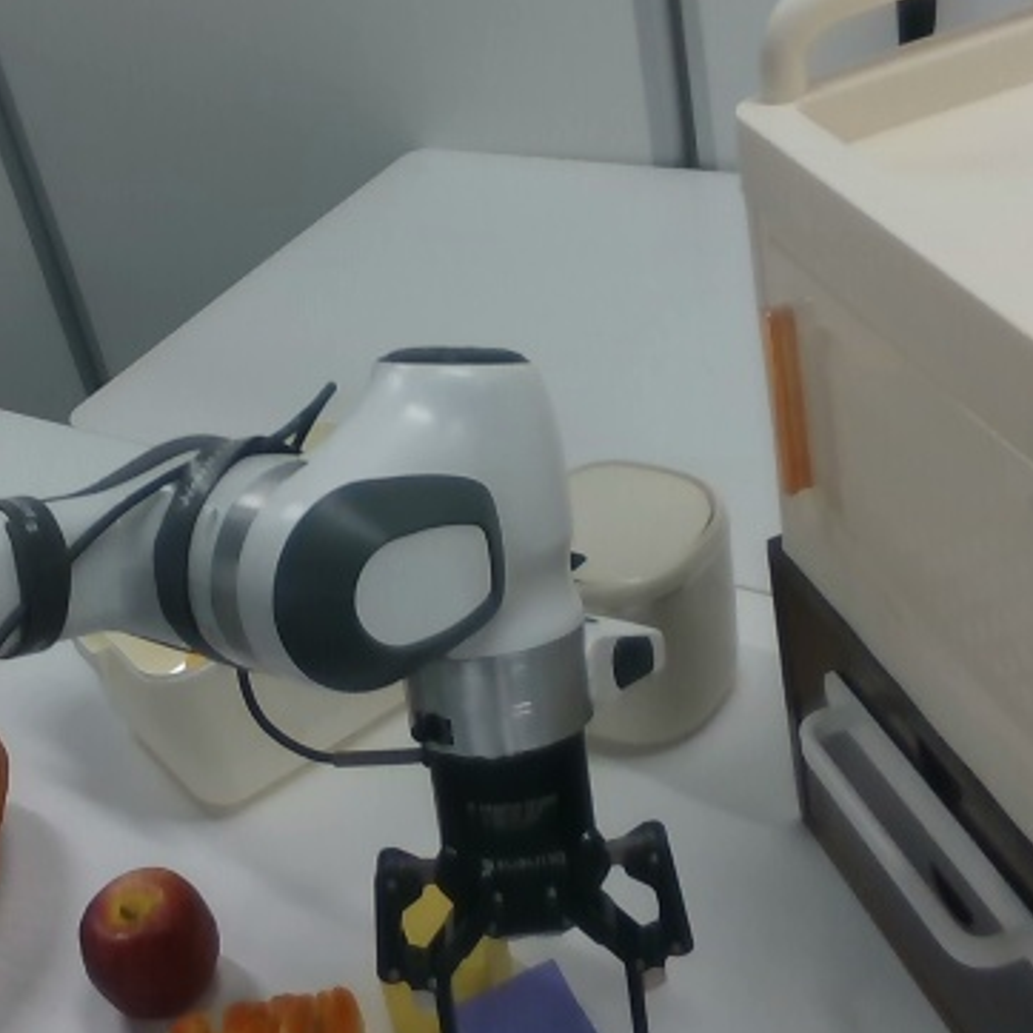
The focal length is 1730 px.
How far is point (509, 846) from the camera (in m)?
0.789
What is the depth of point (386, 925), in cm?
83.1
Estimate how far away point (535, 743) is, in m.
0.771
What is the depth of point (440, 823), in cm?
81.4
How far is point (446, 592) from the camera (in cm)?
70.7
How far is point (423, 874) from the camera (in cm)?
83.1
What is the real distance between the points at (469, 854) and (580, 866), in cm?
5.8
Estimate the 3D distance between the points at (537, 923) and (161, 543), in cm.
26.3
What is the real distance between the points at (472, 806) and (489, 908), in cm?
6.1
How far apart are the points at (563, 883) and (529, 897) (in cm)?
1.9
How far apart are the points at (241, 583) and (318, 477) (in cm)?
5.3
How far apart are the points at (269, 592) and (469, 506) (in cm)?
9.3
